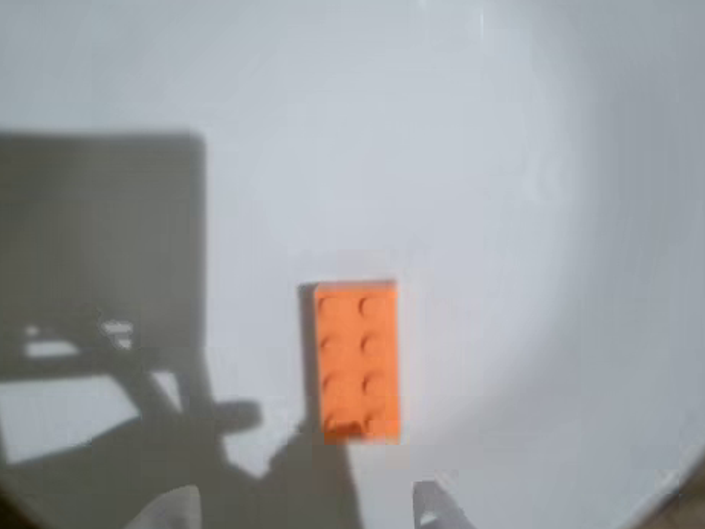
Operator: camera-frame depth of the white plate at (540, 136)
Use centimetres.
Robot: The distance between the lens and the white plate at (540, 136) is 12.4 centimetres.
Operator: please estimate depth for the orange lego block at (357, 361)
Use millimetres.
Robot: The distance from the camera to the orange lego block at (357, 361) is 116 millimetres.
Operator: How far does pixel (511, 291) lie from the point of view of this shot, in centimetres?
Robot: Pixel (511, 291) lies at roughly 12.5 centimetres from the camera.
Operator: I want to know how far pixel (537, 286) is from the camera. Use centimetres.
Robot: Pixel (537, 286) appears at a camera distance of 12.4 centimetres.
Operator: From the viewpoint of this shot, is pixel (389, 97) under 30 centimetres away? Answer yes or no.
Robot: yes
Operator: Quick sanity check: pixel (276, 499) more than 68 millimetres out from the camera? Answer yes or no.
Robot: yes
